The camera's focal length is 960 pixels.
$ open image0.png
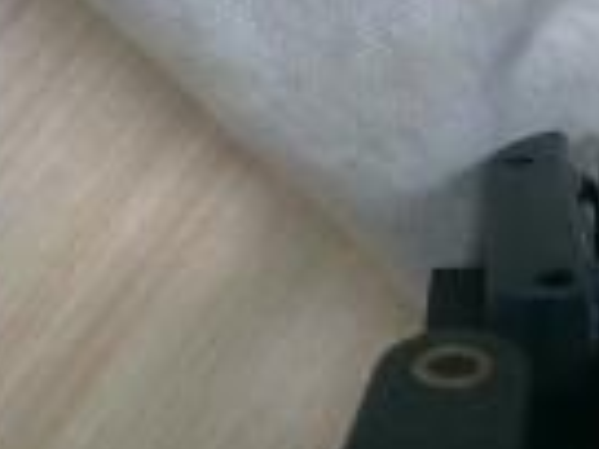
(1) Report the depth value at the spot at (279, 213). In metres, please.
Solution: About 0.110 m.
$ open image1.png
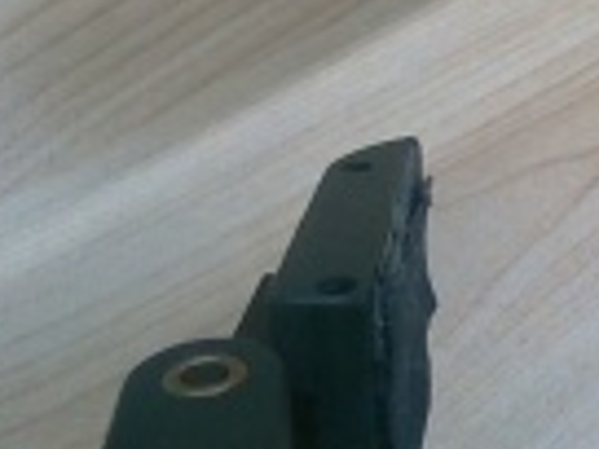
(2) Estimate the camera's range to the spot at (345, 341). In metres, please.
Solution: About 0.080 m.
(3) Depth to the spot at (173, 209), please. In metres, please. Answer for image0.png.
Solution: About 0.109 m.
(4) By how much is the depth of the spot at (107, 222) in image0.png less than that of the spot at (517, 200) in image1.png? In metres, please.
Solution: 0.066 m.
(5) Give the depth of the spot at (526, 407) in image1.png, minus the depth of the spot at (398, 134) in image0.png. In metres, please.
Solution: 0.070 m.
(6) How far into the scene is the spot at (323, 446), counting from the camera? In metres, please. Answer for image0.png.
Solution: About 0.112 m.
